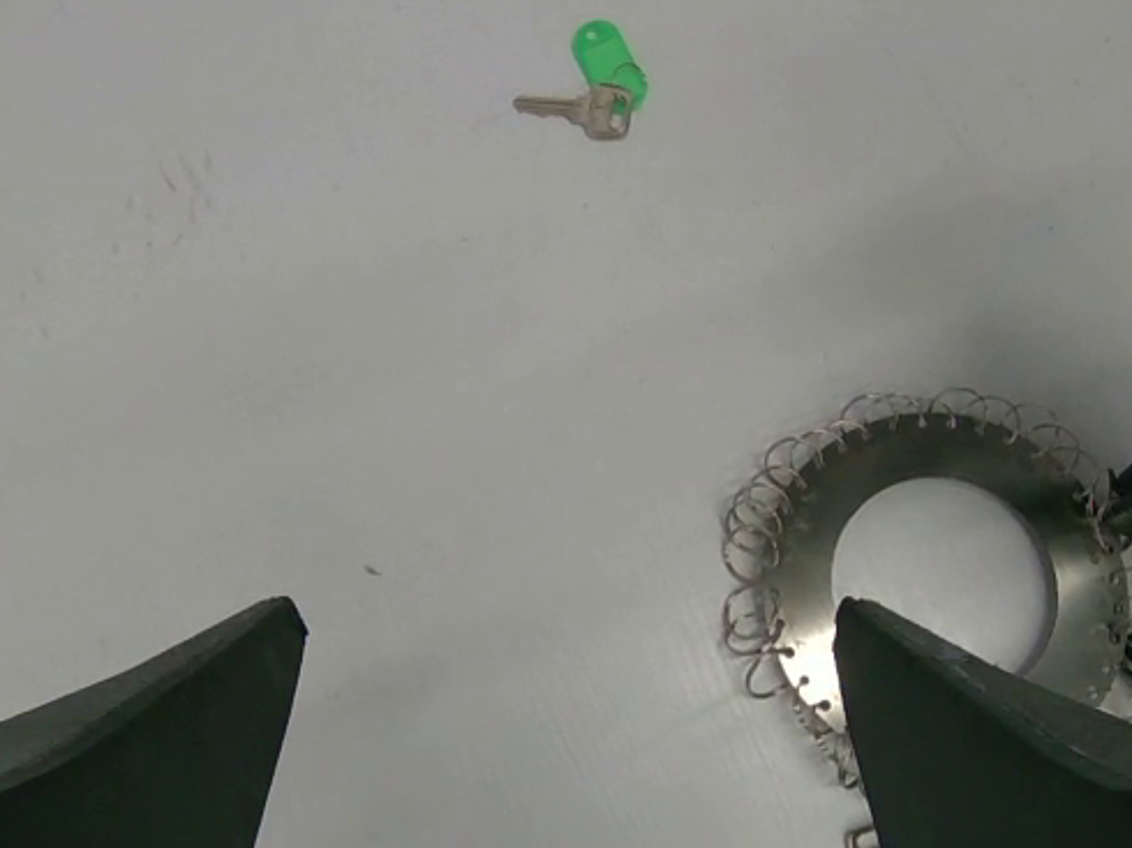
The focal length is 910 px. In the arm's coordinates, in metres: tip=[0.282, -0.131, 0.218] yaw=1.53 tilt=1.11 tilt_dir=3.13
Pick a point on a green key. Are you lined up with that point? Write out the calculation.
Green key: pixel (601, 49)
Spot straight below the gripper: (603, 679)
Offset right in the image ≈ 0.002 m
Offset up in the image ≈ 0.276 m
Image right, in the arm's axes = (cos(yaw), sin(yaw)) = (cos(1.53), sin(1.53)) = (0.041, 0.999)
Image up, in the arm's axes = (-sin(yaw), cos(yaw)) = (-0.999, 0.041)
Move = offset right × image right + offset up × image up = 0.002 × (0.041, 0.999) + 0.276 × (-0.999, 0.041) = (-0.276, 0.013) m
New position = tip + move = (0.282, -0.131) + (-0.276, 0.013) = (0.006, -0.118) m
Distance to move = √((-0.276)² + 0.013²) = 0.276 m
Lined up (within 0.02 m)? 0.276 ≥ 0.02, so no
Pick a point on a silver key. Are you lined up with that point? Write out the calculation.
Silver key: pixel (601, 112)
Spot straight below the gripper: (603, 679)
Offset right in the image ≈ 0.002 m
Offset up in the image ≈ 0.245 m
Image right, in the arm's axes = (cos(yaw), sin(yaw)) = (cos(1.53), sin(1.53)) = (0.041, 0.999)
Image up, in the arm's axes = (-sin(yaw), cos(yaw)) = (-0.999, 0.041)
Move = offset right × image right + offset up × image up = 0.002 × (0.041, 0.999) + 0.245 × (-0.999, 0.041) = (-0.245, 0.012) m
New position = tip + move = (0.282, -0.131) + (-0.245, 0.012) = (0.037, -0.119) m
Distance to move = √((-0.245)² + 0.012²) = 0.245 m
Lined up (within 0.02 m)? 0.245 ≥ 0.02, so no
